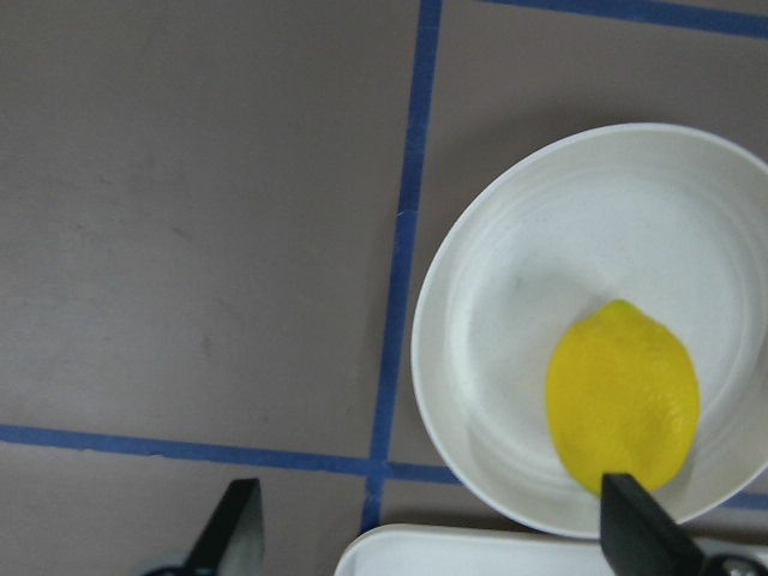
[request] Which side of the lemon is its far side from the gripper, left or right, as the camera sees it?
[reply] right
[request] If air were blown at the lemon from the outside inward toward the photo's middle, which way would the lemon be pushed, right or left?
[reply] left
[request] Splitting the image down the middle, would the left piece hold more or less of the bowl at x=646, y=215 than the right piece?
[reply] less
